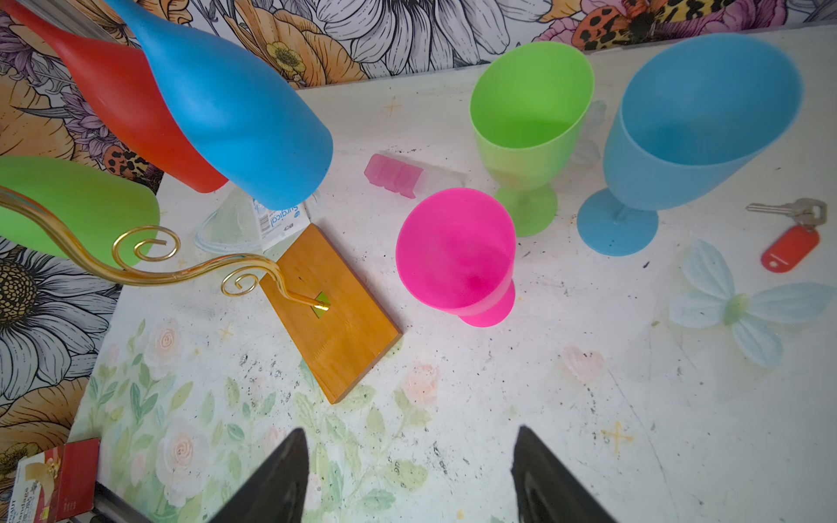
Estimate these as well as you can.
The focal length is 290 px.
In the left-right direction, the pale fabric flower at pixel (737, 302) is displaced from the claw by 30.2 centimetres to the right.
The axial distance from the jaws to the pale fabric flower at pixel (737, 302) is 17.2 centimetres.
